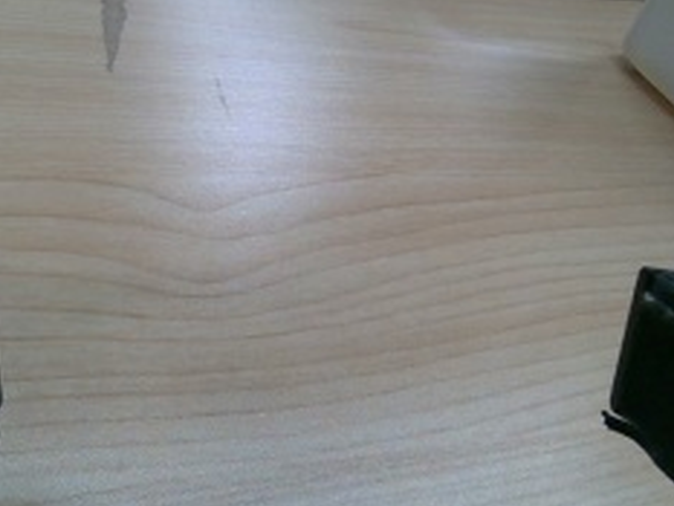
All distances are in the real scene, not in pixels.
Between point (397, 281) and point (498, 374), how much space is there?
33mm

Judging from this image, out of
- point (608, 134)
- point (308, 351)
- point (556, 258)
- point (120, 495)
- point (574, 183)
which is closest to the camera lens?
point (120, 495)

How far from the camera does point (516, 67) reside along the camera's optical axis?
27.1cm

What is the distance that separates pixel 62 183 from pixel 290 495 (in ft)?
0.318

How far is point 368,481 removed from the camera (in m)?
0.125

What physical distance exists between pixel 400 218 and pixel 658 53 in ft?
0.529

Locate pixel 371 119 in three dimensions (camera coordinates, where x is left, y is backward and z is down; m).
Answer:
(-0.011, -0.214, -0.044)

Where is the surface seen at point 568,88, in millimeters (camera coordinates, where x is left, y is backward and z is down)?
(-90, -269, -65)

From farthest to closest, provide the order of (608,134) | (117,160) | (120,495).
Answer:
(608,134)
(117,160)
(120,495)

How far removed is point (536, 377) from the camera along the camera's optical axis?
0.157 m

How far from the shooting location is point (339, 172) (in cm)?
19.1

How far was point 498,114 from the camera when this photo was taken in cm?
24.0

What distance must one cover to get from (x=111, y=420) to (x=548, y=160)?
0.562 ft

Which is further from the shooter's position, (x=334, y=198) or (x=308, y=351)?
(x=334, y=198)

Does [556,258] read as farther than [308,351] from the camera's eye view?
Yes

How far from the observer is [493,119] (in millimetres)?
237

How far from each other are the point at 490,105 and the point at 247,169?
0.350 ft

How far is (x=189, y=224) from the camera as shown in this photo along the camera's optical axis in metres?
0.158

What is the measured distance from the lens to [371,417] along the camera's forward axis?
13.6 centimetres

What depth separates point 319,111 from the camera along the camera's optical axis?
0.209m

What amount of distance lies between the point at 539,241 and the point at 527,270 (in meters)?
0.015

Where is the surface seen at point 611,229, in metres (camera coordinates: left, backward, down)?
(-0.084, -0.210, -0.007)

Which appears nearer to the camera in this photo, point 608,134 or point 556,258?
point 556,258
